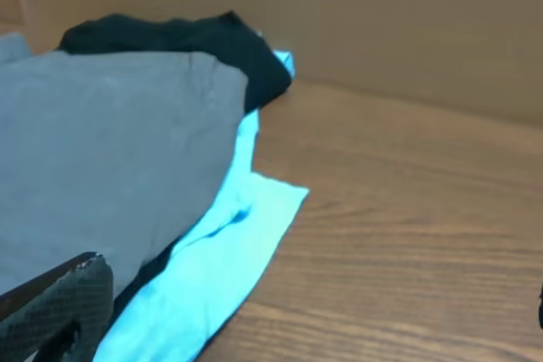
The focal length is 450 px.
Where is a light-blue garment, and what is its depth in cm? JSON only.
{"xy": [178, 311], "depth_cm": 25.5}
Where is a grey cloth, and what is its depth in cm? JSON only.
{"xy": [57, 152], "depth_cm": 33.3}
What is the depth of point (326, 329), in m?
0.287
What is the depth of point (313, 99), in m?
0.580
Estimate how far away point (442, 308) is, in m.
0.320
